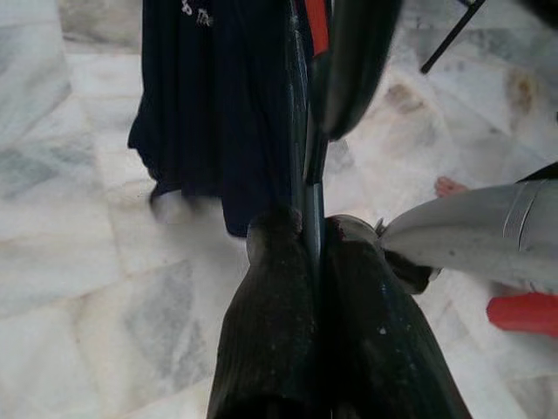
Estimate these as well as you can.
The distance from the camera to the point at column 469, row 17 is 35.1 inches.
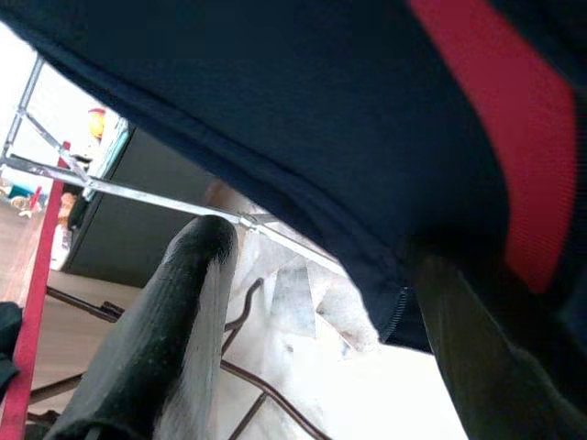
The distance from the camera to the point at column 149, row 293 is 2.5 inches.
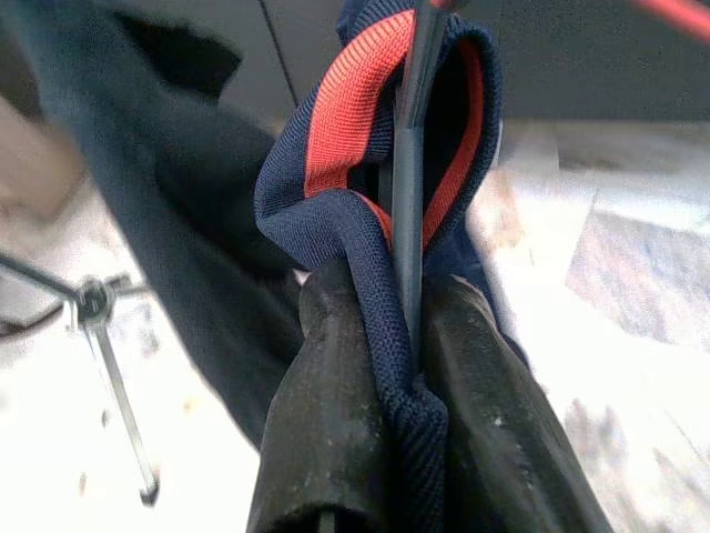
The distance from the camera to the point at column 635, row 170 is 37.3 inches.
